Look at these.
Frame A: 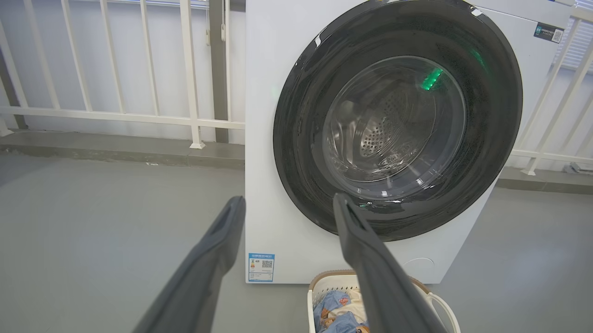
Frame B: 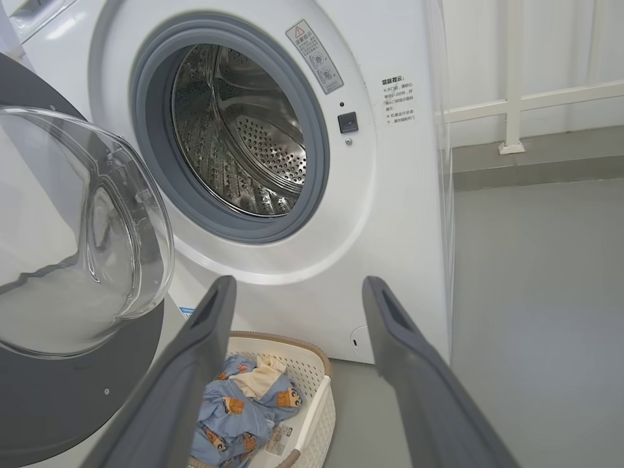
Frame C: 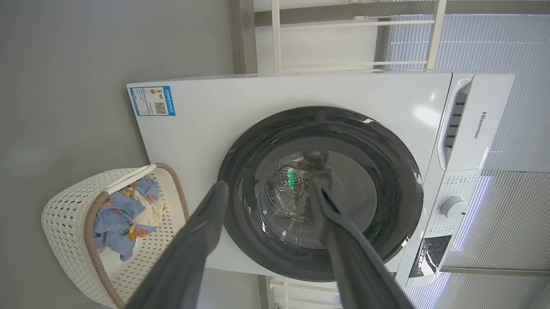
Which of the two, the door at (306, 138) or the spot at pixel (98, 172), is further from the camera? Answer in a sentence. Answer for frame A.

As for the door at (306, 138) and the spot at pixel (98, 172), the farther away is the spot at pixel (98, 172).

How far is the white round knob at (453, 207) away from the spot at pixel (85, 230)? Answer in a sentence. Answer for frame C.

The distance of the white round knob at (453, 207) from the spot at pixel (85, 230) is about 0.67 meters.

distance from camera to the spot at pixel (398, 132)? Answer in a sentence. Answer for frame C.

Looking through the camera, the spot at pixel (398, 132) is about 0.41 meters away.

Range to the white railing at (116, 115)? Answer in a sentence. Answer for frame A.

The white railing at (116, 115) sits 1.13 meters from the camera.

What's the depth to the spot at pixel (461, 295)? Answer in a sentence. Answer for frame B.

The camera sees the spot at pixel (461, 295) at a depth of 0.68 meters.

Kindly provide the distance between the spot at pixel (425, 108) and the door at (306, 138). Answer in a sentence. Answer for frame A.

The 3D distance between the spot at pixel (425, 108) and the door at (306, 138) comes to 0.24 meters.

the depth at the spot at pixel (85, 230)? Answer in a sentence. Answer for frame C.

The depth of the spot at pixel (85, 230) is 0.29 meters.

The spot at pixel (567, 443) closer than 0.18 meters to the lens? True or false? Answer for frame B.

false

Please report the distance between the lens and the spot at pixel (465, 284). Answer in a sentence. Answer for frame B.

The camera is separated from the spot at pixel (465, 284) by 0.71 meters.

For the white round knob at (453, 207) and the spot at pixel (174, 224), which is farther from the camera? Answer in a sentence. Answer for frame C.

Of the white round knob at (453, 207) and the spot at pixel (174, 224), the more remote from the camera is the spot at pixel (174, 224).

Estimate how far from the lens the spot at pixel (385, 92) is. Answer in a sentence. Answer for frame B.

Relative to the camera, the spot at pixel (385, 92) sits at a depth of 0.32 meters.

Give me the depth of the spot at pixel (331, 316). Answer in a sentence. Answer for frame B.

From the lens, the spot at pixel (331, 316) is about 0.54 meters away.

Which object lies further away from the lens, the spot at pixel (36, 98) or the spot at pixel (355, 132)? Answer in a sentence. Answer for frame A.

Between the spot at pixel (36, 98) and the spot at pixel (355, 132), the object deeper in the scene is the spot at pixel (36, 98).

